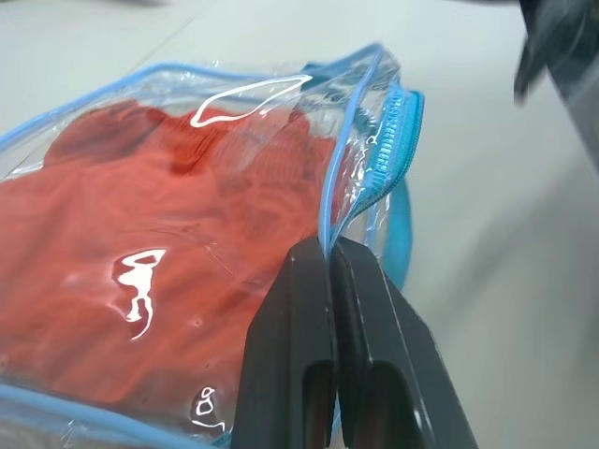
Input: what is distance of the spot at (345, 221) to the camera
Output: That's 9.2 centimetres.
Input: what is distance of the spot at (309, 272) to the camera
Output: That's 7.2 centimetres.
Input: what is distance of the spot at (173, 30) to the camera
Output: That's 43.4 centimetres.
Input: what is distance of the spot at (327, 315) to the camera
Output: That's 6.3 centimetres.
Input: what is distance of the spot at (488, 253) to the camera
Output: That's 21.4 centimetres.
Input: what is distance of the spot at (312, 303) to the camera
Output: That's 6.5 centimetres.
